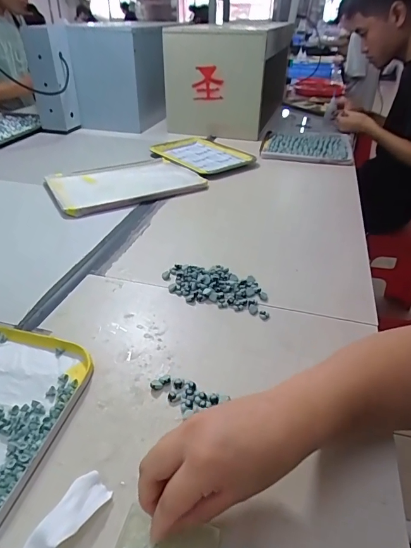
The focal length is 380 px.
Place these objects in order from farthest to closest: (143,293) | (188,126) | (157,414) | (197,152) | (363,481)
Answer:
1. (188,126)
2. (197,152)
3. (143,293)
4. (157,414)
5. (363,481)

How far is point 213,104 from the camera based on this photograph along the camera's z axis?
115.2 cm

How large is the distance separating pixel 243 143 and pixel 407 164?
485 mm

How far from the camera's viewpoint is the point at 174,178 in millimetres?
879

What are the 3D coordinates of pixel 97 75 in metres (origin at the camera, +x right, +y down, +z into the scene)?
(-0.333, -0.608, 1.152)

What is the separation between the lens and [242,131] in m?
1.247

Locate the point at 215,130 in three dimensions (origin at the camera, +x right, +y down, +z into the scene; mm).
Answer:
(33, -484, 1263)

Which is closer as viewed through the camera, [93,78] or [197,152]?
[197,152]

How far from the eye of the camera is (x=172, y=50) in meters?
1.080

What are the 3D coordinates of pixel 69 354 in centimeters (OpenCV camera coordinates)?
(-15.0, 8.9, 41.6)

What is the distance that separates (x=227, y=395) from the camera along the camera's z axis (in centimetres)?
36.9

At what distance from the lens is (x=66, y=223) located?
27.31 inches

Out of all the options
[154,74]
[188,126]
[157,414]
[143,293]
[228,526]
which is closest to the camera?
[228,526]

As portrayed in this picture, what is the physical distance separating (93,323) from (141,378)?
0.363 ft

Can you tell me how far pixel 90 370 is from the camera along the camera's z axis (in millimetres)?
394

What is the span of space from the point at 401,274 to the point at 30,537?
181.7 centimetres

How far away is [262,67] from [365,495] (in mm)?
1059

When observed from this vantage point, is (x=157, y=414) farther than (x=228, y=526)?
Yes

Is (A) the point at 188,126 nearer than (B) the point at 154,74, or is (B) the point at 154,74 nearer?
(B) the point at 154,74

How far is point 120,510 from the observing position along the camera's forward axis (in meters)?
0.289

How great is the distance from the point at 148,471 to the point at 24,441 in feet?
0.449

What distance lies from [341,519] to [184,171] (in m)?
0.755

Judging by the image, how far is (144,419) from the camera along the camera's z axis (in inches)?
13.94
